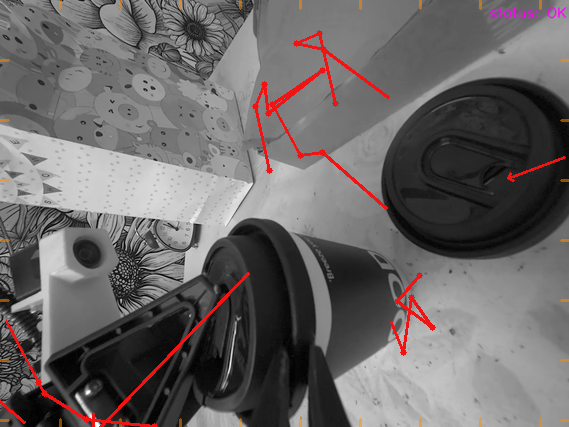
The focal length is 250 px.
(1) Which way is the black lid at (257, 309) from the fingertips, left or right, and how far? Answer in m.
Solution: 0.016 left
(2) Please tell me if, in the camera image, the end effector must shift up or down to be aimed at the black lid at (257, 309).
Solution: up
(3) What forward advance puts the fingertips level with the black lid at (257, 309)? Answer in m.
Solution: 0.005
